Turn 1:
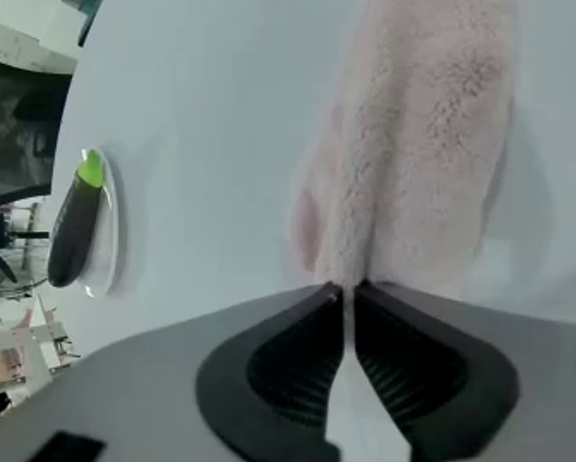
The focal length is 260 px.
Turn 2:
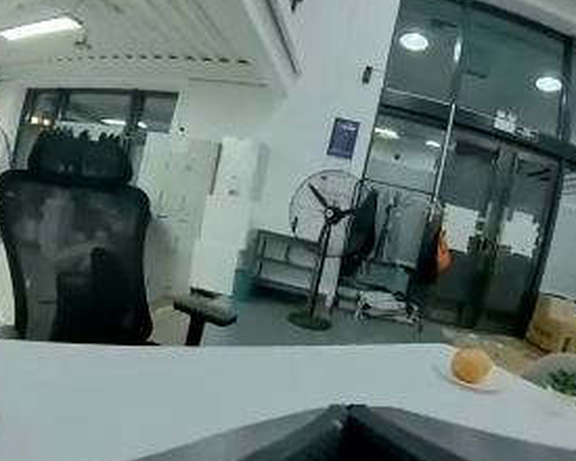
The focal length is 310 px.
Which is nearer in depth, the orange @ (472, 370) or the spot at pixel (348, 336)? orange @ (472, 370)
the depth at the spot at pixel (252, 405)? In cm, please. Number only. 37.9
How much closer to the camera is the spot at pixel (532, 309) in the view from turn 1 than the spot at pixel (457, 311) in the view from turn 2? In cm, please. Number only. 334.6
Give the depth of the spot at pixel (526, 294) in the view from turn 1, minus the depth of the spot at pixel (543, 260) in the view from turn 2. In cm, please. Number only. -313.2
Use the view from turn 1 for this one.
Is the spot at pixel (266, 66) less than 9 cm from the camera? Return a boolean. false
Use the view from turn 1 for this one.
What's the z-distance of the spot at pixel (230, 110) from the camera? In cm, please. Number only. 15.9
